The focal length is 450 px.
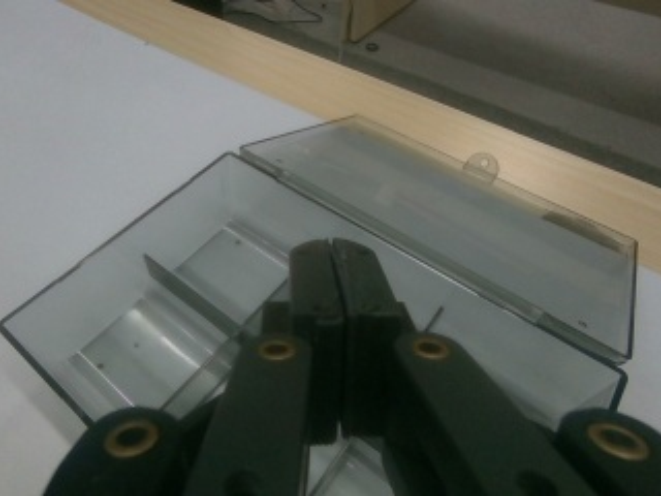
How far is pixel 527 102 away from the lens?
1.438m

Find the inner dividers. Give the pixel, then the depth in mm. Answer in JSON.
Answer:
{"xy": [180, 284], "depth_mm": 195}

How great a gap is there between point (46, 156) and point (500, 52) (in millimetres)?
1656

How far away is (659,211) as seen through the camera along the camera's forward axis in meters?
0.301

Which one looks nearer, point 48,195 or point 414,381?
point 414,381

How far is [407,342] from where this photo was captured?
0.073 m

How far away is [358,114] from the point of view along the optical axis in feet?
1.011

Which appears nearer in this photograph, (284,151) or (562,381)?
(562,381)

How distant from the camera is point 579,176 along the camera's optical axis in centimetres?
31.5

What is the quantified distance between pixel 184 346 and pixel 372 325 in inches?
5.63

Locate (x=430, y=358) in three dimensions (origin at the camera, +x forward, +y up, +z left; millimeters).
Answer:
(70, -17, -15)

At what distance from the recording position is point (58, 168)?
0.867 ft

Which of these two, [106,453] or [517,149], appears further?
[517,149]

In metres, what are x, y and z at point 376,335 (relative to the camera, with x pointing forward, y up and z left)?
(0.079, -0.015, -0.008)

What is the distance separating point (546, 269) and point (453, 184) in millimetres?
72

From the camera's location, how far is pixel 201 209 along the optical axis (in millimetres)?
214

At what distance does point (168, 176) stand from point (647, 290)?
0.264 meters

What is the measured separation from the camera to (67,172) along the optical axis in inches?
10.36
